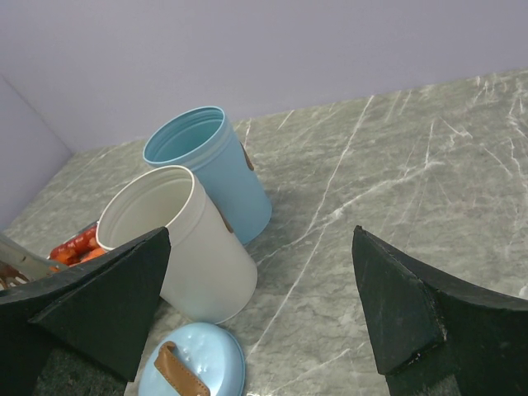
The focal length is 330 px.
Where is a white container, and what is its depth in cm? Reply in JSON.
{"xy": [209, 282], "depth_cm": 32.6}
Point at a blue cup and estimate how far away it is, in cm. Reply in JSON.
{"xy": [215, 153], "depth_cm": 35.8}
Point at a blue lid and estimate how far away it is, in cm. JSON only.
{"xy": [206, 348], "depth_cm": 32.0}
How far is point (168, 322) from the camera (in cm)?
39.0
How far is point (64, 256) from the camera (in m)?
0.499
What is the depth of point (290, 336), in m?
0.327
